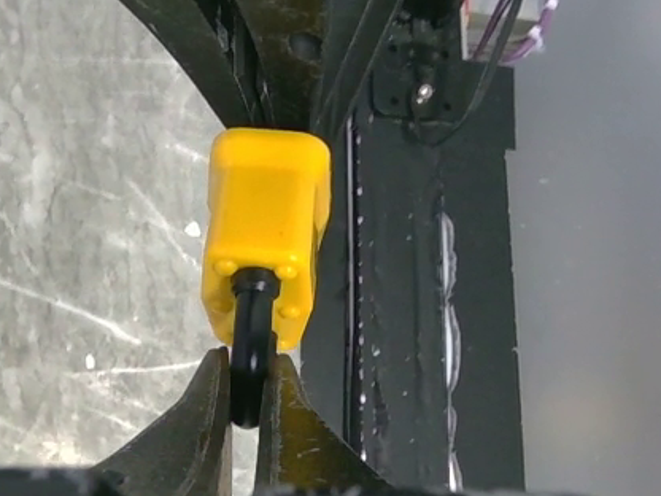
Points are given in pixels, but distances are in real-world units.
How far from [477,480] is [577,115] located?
28.5 centimetres

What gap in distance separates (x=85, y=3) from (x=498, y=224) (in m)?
0.325

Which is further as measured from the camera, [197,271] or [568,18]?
[568,18]

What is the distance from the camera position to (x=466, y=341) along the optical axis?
43.7 cm

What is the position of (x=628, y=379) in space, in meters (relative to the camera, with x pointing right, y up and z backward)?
(0.218, -0.097, -0.466)

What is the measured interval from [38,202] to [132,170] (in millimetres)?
62

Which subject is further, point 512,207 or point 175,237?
point 512,207

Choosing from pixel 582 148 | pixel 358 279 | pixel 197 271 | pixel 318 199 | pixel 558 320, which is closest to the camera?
pixel 318 199

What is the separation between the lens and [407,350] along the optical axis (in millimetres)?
427

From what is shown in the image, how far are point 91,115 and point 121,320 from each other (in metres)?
0.137

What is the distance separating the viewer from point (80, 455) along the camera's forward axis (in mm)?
360

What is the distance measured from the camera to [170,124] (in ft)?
1.366

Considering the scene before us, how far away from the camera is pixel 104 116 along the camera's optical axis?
40.5 centimetres

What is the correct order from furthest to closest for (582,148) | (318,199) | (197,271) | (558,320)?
(582,148) > (558,320) > (197,271) > (318,199)

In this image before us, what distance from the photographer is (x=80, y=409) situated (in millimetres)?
365

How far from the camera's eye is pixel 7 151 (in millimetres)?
384

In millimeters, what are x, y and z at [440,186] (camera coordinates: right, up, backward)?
(78, 43, -455)

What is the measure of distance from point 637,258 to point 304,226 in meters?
0.427

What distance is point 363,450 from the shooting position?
15.96 inches

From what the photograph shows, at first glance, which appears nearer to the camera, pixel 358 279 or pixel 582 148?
pixel 358 279

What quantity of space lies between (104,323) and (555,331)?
0.314 metres

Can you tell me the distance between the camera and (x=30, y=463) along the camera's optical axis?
1.150ft

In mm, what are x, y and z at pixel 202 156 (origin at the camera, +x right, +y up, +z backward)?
(-86, 61, -418)
